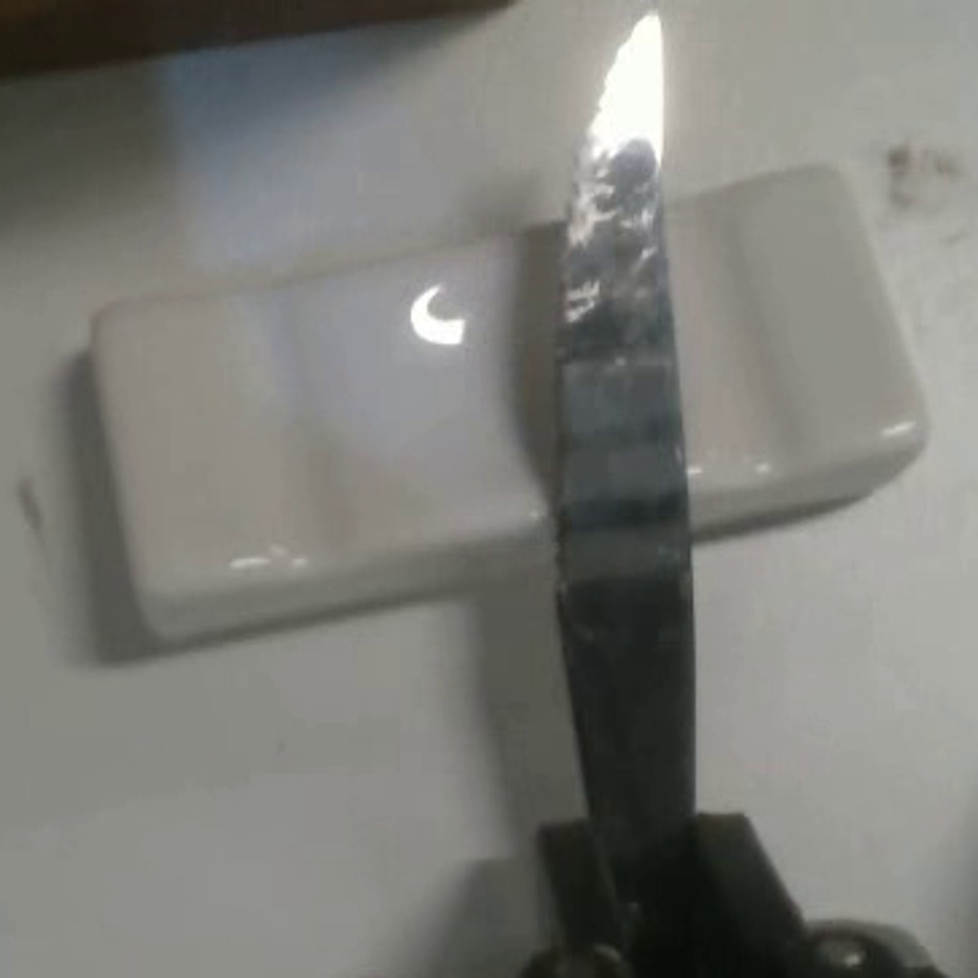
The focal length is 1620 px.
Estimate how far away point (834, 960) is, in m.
0.137
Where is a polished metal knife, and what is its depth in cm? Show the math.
Position in the image: (621, 525)
Edges: (557, 506), (686, 501)
Size in pixels = √((686 - 557)² + (506 - 501)²) = 129 px
True size ≈ 1.6 cm
Distance = focal length · true size / size in pixels = 1620 · 1.6 / 129 = 20.1 cm
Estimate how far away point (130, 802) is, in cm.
21.2
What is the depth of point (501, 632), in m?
0.218
